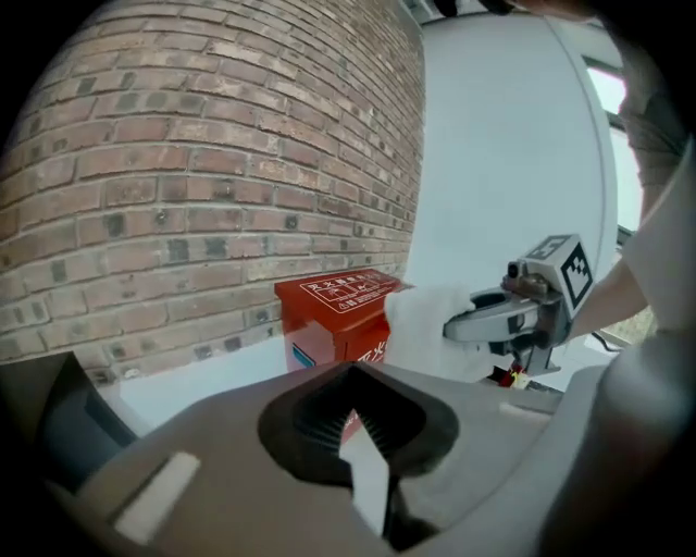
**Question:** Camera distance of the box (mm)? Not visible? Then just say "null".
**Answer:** It's about 324 mm away.

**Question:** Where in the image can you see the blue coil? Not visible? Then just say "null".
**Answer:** null

